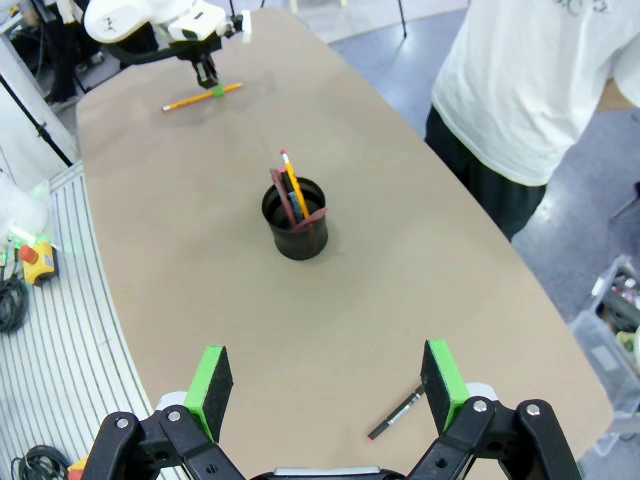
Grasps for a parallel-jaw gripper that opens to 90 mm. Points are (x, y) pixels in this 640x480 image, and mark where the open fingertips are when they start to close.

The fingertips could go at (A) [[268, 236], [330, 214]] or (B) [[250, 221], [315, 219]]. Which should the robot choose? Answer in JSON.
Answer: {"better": "A", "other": "finger_hits_object"}

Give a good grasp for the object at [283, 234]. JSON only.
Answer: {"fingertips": [[268, 233], [331, 225]]}

